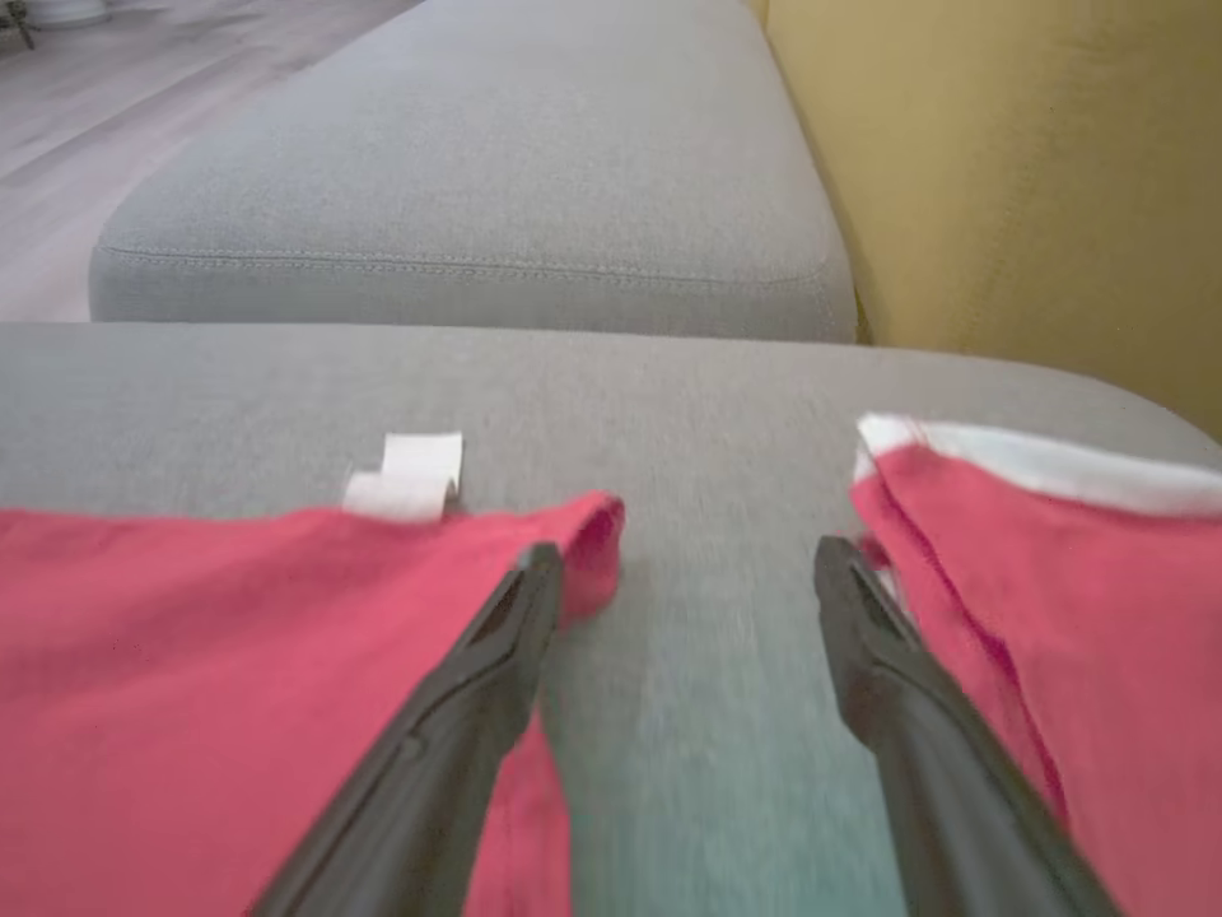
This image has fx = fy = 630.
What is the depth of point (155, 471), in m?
0.197
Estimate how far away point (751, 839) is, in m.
0.136
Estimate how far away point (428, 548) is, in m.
0.177
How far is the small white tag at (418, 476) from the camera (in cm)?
19.8
